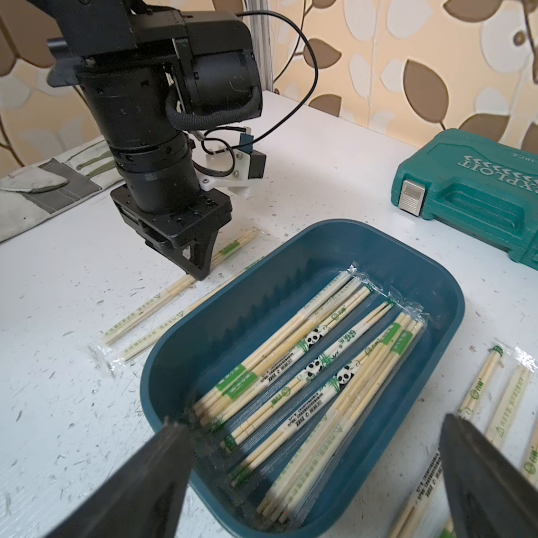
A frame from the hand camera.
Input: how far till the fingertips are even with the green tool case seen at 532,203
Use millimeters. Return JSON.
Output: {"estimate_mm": 322}
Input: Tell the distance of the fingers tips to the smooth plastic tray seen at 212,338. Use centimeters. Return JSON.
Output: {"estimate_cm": 20.1}
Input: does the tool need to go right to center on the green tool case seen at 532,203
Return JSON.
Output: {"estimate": true}
